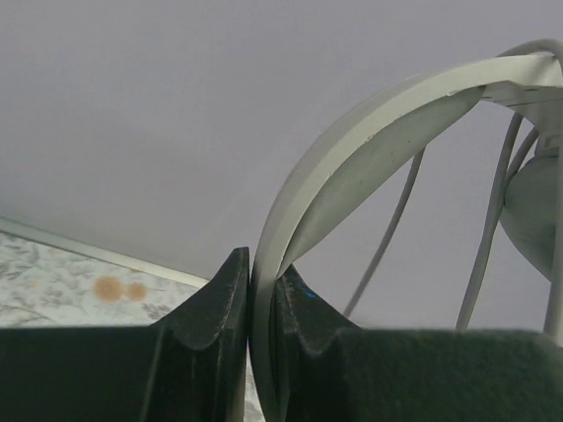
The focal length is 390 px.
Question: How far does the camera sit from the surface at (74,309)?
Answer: 49.8 centimetres from the camera.

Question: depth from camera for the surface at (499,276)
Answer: Around 65.6 centimetres.

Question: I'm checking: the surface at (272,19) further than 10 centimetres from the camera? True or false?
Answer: true

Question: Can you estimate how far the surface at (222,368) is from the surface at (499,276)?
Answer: 70.8 centimetres or so.

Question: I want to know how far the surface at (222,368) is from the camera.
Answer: Around 6.0 centimetres.

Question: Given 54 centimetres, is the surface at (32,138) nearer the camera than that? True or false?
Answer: true

